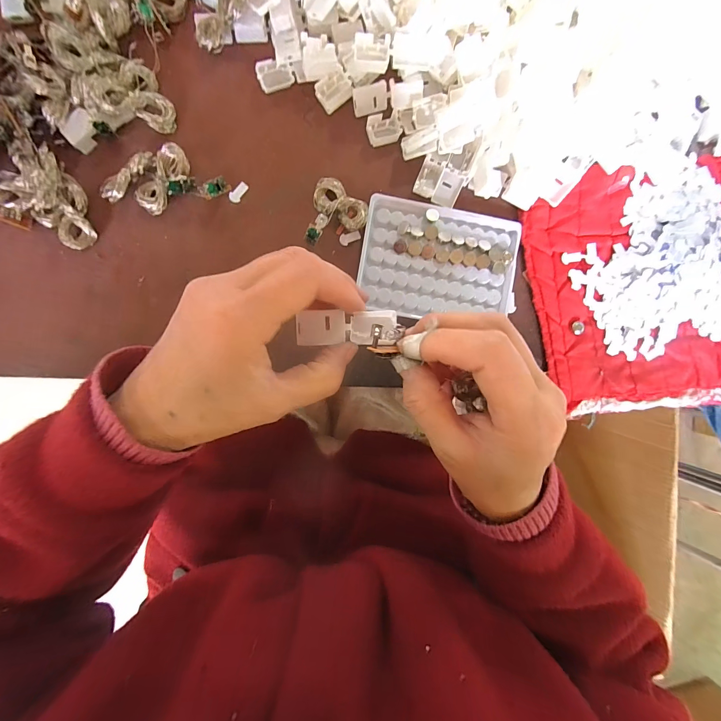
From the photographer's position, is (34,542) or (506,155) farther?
(506,155)

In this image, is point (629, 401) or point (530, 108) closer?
point (530, 108)

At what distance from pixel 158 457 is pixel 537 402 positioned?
17.7 cm

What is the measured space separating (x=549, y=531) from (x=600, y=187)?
276 millimetres

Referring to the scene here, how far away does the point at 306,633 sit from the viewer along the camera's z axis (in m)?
0.171

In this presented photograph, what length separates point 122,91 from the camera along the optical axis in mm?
243

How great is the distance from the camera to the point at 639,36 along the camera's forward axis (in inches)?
10.20

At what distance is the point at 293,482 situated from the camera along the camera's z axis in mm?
357

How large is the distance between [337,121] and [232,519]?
0.376 meters

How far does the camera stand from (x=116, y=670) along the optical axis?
0.167m

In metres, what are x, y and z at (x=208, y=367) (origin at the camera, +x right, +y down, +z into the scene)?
(-0.066, 0.003, 0.142)

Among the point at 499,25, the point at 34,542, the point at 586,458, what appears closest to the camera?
the point at 34,542

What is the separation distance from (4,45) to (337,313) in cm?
33.3

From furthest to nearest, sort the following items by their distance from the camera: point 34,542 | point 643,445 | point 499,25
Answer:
1. point 643,445
2. point 499,25
3. point 34,542

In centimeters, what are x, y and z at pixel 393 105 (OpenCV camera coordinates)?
(2.6, -20.5, 26.3)

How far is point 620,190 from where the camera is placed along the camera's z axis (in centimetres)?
27.9

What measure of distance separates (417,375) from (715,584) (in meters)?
1.560

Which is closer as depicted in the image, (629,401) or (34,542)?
(34,542)

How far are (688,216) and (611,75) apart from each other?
0.132m

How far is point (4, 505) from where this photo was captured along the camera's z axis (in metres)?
0.153

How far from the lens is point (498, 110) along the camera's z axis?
0.250 metres

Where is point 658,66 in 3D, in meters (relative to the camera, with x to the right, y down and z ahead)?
(0.245, -0.241, 0.270)

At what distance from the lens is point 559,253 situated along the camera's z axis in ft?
0.917
